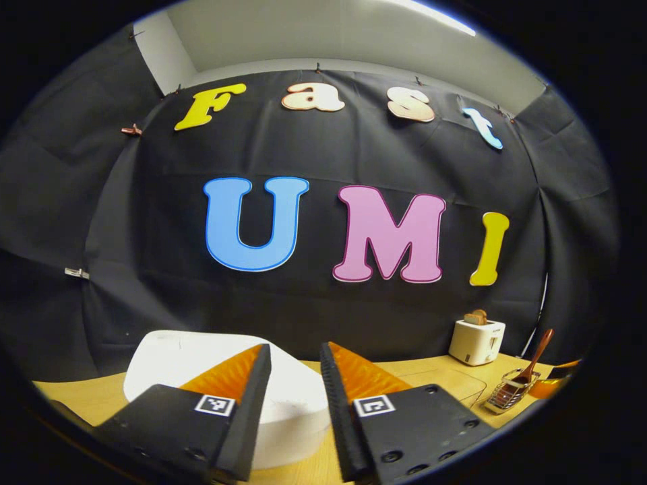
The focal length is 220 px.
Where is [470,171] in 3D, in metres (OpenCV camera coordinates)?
(0.548, -0.293, 0.614)

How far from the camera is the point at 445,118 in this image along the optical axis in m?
0.63

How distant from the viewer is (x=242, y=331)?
1.989ft

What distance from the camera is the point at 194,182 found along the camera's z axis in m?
0.59

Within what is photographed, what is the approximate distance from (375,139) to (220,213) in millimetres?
567

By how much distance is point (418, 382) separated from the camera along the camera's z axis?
46.8 cm

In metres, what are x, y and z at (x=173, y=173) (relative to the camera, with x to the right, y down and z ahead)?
(-0.515, -0.284, 0.586)

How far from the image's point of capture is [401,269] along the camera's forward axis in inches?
23.18

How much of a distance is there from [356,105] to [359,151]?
26.9cm

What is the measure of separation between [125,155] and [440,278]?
1283 millimetres

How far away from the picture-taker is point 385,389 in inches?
2.48

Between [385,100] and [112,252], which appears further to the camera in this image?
[385,100]

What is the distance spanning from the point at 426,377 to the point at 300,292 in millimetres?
511

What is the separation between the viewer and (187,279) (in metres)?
0.58

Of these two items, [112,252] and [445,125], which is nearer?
[112,252]

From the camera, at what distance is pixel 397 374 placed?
550mm

